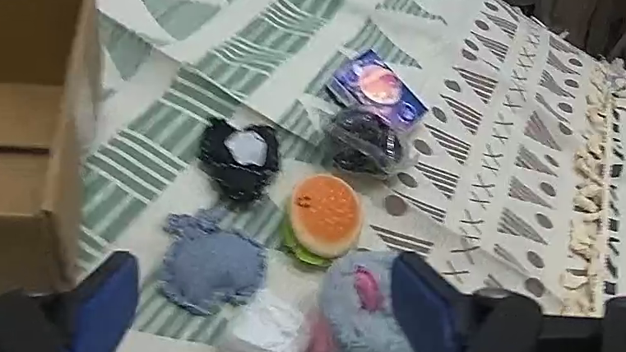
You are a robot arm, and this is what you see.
Q1. Where in the image do you see the smooth squishy burger, and how far from the camera (in centimetres)? If something is missing from the image, reply "skip".
A1. (325, 218), 36.4 cm

Q2. Can you see the crumpled white wad?
A2. yes

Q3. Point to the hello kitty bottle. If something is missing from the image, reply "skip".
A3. skip

Q4. Locate a glossy blue packet with one point. If something is missing from the image, reply "skip".
A4. (376, 89)

